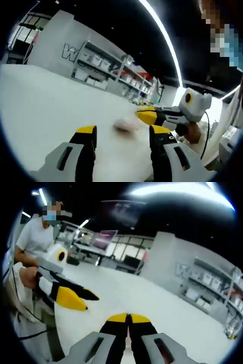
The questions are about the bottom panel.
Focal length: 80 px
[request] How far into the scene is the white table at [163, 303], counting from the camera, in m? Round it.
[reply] About 0.48 m.
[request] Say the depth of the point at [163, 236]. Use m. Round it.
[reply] The point at [163, 236] sits about 2.66 m away.
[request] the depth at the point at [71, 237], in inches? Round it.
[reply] It's about 169 in away.
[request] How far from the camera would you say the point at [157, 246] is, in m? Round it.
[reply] About 2.79 m from the camera.
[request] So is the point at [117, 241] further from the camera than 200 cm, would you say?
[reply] yes
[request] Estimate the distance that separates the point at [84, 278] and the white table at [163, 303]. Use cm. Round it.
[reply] I'd say 50 cm.
